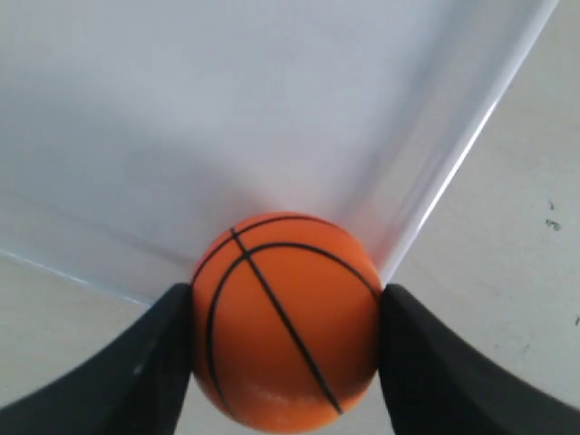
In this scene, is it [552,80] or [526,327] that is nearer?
[552,80]

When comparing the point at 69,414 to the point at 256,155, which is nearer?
the point at 69,414

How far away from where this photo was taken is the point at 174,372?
95 millimetres

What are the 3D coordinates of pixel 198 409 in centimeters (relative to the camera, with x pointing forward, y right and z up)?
(17.9, -3.6, -8.4)

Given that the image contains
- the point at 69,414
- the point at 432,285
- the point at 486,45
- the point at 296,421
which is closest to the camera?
the point at 69,414

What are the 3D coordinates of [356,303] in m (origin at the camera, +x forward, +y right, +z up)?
(0.106, 0.016, -0.025)

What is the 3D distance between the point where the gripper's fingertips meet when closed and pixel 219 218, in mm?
50

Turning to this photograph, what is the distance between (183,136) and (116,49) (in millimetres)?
33

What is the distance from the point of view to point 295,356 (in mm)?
101

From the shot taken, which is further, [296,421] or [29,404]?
[296,421]

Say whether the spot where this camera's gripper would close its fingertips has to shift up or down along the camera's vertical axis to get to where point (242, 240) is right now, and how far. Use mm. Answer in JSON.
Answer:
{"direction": "up", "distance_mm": 22}

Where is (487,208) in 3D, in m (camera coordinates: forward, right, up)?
(0.162, 0.072, -0.003)

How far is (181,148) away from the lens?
0.487 feet

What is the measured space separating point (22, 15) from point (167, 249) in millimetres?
85

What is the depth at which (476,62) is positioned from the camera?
0.473 ft

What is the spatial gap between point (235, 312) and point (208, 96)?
73 millimetres

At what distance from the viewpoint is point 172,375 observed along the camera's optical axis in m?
0.095

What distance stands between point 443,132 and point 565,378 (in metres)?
0.119

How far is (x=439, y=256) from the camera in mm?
166

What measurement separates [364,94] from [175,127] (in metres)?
0.063

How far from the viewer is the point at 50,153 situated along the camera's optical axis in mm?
146

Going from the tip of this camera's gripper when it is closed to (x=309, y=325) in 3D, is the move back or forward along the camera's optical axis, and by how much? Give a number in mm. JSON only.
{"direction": "back", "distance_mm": 18}

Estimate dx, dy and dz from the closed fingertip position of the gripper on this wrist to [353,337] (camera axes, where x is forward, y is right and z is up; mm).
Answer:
(-15, 16, -1)

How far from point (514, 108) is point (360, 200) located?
0.060 meters

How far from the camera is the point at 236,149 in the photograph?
0.491 feet

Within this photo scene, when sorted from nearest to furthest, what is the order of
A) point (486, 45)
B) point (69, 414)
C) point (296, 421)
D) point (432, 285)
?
1. point (69, 414)
2. point (296, 421)
3. point (486, 45)
4. point (432, 285)

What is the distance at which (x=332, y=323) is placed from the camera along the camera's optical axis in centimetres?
10.3
